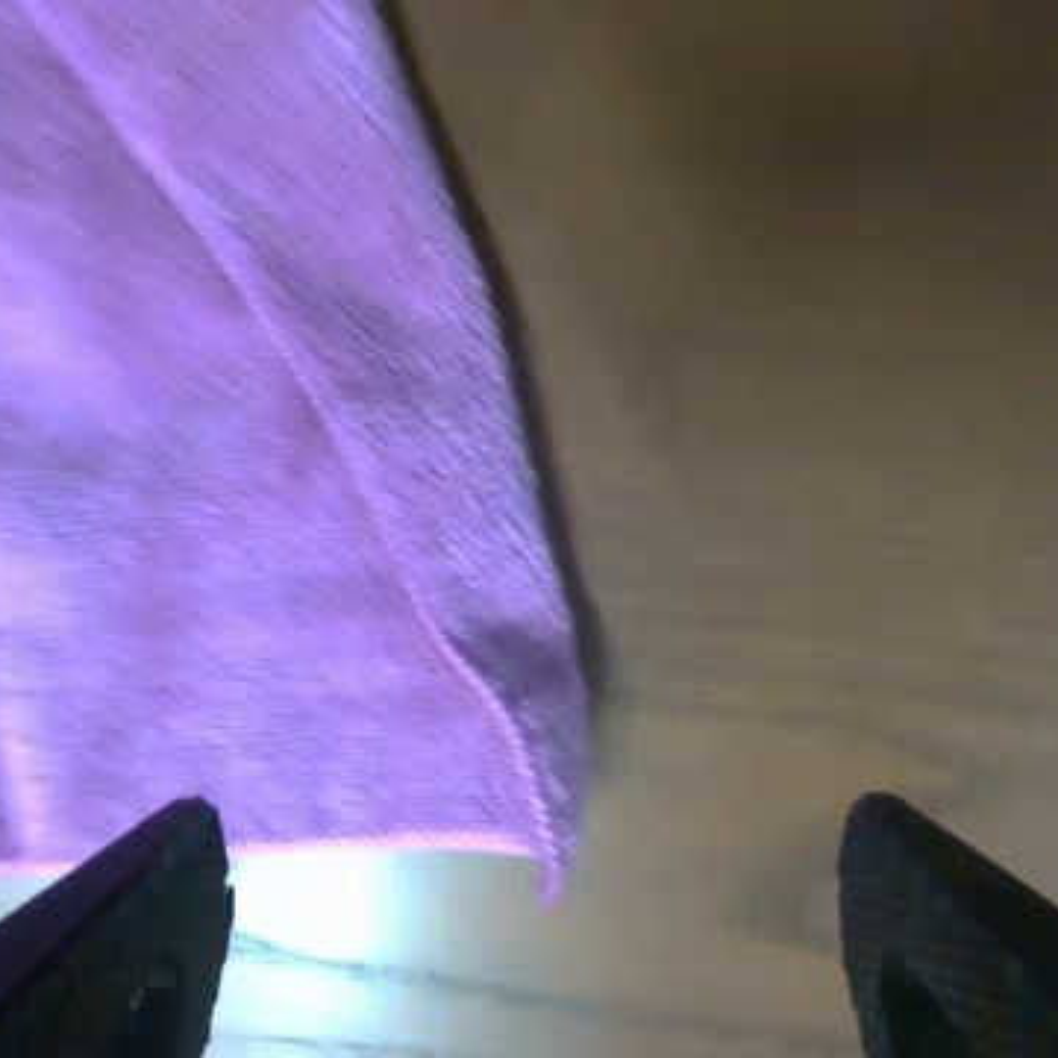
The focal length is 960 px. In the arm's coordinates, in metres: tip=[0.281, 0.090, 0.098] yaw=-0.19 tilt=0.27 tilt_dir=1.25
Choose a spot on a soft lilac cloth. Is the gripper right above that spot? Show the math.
Soft lilac cloth: pixel (69, 548)
Going straight down, the gripper lands at: (504, 602)
Offset right in the image: about -0.093 m
Offset up in the image: about 0.012 m
Image right, in the arm's axes = (cos(yaw), sin(yaw)) = (cos(-0.19), sin(-0.19)) = (0.982, -0.189)
Image up, in the arm's axes = (-sin(yaw), cos(yaw)) = (0.189, 0.982)
Move = offset right * image right + offset up * image up = -0.093 * (0.982, -0.189) + 0.012 * (0.189, 0.982) = (-0.089, 0.029) m
New position = tip + move = (0.281, 0.090) + (-0.089, 0.029) = (0.192, 0.119) m
Distance to move = sqrt((-0.089)^2 + 0.029^2) = 0.094 m
Lined up (within 0.02 m)? 0.094 >= 0.02, so no
